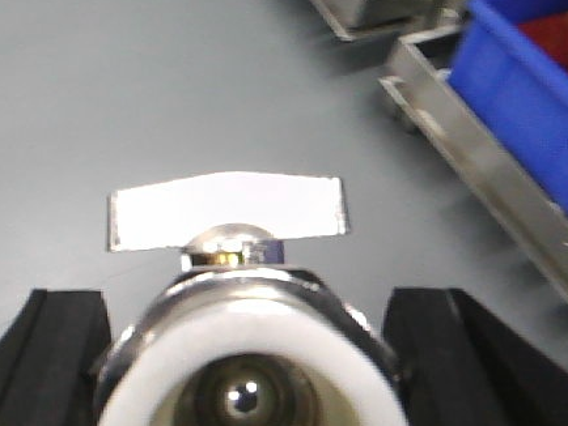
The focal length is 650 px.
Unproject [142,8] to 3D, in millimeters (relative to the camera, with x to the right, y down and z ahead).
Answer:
(-368, -532, 1630)

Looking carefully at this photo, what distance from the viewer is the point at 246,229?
0.641 feet

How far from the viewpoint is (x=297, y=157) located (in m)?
1.41

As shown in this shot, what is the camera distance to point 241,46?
1.59 metres

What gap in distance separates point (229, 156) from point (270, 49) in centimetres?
35.7

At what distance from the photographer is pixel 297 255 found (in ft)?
4.07

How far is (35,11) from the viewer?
159.4cm

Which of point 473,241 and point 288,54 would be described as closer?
point 473,241

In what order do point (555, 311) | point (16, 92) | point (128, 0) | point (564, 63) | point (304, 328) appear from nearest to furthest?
1. point (304, 328)
2. point (564, 63)
3. point (555, 311)
4. point (16, 92)
5. point (128, 0)

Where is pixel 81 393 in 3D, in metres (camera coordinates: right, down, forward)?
(-0.032, 0.029, 0.105)

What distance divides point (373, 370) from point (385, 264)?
1.21 meters

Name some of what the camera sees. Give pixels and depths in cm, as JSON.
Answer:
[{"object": "blue box", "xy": [534, 102], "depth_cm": 106.8}]

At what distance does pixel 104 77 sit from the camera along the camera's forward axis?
4.866 feet

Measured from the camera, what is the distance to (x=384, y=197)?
4.552ft

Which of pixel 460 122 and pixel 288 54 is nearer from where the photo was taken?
pixel 460 122

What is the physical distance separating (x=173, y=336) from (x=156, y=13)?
164.5 centimetres

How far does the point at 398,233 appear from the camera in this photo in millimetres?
1341

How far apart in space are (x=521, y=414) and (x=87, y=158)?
1.34 m
